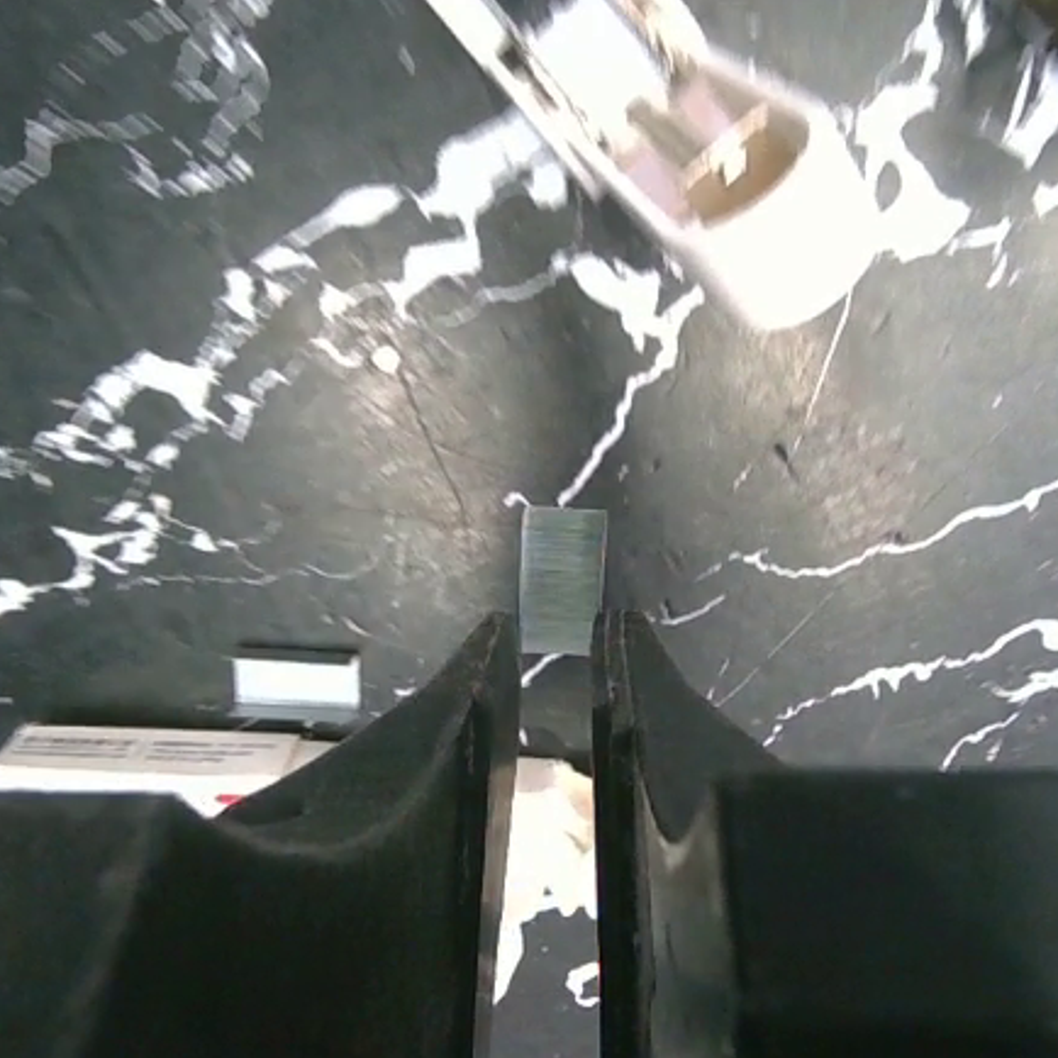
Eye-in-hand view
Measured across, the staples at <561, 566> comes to 13 mm.
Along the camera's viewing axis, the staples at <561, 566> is 146 mm out.
